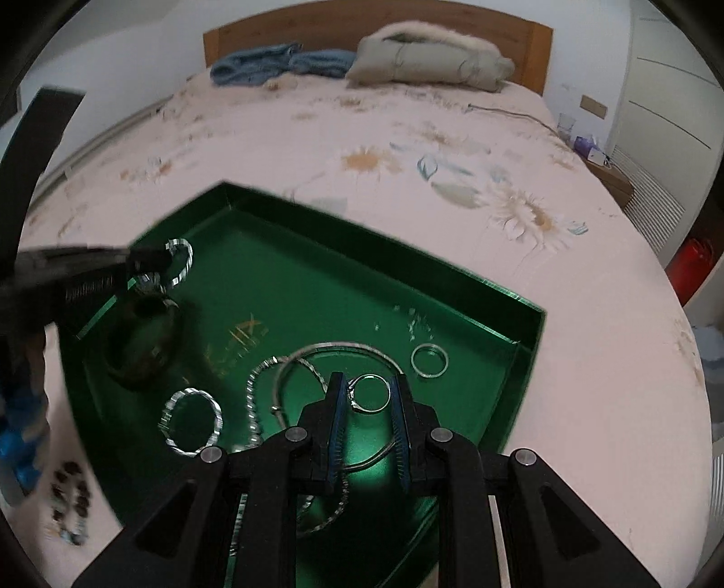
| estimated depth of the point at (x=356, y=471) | 11 centimeters |
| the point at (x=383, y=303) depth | 17 centimeters |
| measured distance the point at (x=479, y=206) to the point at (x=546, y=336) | 15 centimeters |
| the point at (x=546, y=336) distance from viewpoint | 16 centimeters |
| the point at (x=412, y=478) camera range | 6 centimeters |
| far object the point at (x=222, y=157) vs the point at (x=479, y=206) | the point at (x=222, y=157) |
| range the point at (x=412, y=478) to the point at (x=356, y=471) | 6 centimeters |
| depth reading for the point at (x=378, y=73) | 65 centimeters |
